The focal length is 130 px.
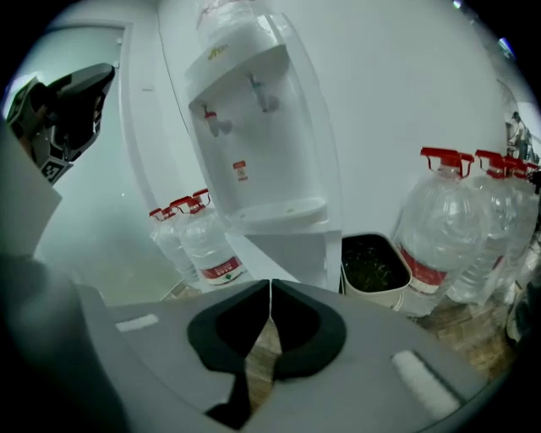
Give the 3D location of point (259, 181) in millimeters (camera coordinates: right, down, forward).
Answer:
(-26, -79, 288)

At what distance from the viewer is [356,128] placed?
0.324 m

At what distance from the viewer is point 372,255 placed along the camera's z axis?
427 millimetres

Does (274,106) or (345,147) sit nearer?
(274,106)

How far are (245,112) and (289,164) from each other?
147 mm

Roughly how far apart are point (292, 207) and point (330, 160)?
112mm

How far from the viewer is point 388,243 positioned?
0.387 m

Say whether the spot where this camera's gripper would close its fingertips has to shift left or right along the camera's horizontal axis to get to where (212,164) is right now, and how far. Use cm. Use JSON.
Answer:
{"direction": "left", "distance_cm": 13.7}

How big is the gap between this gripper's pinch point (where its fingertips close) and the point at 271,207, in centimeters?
19.3

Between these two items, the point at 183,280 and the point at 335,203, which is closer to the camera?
the point at 335,203

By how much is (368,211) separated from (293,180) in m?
0.374

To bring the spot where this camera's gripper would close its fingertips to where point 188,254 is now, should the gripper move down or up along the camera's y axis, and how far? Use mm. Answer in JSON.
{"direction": "down", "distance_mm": 109}

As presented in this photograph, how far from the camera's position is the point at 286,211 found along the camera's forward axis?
0.819 ft

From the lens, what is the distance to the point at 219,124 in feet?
0.775

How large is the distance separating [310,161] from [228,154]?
191mm

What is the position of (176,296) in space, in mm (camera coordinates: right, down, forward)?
(-649, 559, 672)

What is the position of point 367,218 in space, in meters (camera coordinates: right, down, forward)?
(0.383, 0.013, 0.433)

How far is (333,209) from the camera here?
0.739ft

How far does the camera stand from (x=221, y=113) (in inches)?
9.01

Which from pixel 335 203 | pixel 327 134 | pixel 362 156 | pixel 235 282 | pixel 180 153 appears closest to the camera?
pixel 327 134

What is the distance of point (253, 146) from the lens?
255 millimetres

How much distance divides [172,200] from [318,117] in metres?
0.934

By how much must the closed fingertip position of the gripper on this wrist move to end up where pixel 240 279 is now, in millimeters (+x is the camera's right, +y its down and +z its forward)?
(-129, 238, 429)

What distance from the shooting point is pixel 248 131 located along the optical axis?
242mm

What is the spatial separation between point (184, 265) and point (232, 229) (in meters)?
0.535

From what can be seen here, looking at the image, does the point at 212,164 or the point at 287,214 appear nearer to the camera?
the point at 287,214

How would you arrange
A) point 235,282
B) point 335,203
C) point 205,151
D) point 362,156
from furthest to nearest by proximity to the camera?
point 235,282, point 362,156, point 205,151, point 335,203
